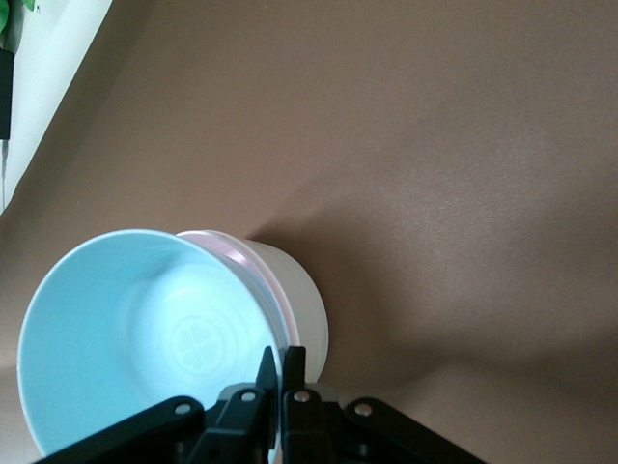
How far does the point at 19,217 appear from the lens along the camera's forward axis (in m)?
0.451

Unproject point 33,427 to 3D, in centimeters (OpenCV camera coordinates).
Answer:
(-11.9, 8.3, 15.9)

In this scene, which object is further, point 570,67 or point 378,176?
point 378,176

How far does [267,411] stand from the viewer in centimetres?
11.7

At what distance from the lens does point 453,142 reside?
0.586 ft

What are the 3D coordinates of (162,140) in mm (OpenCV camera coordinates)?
(-119, -74, 298)

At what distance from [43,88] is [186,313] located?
37.4 cm

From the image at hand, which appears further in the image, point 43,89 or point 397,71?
point 43,89

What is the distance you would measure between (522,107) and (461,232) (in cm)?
6.1

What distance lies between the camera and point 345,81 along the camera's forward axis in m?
0.208

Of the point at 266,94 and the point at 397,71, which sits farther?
the point at 266,94

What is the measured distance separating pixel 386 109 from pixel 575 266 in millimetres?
114

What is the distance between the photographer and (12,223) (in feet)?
1.523

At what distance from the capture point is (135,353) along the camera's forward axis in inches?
7.79

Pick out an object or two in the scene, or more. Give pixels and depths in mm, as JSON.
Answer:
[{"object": "white bowl", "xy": [301, 303], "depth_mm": 192}, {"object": "blue bowl", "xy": [136, 330], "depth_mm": 198}]

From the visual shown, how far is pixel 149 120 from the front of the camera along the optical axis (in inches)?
12.06

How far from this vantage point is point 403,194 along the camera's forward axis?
193mm

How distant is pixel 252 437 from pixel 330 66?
191 mm
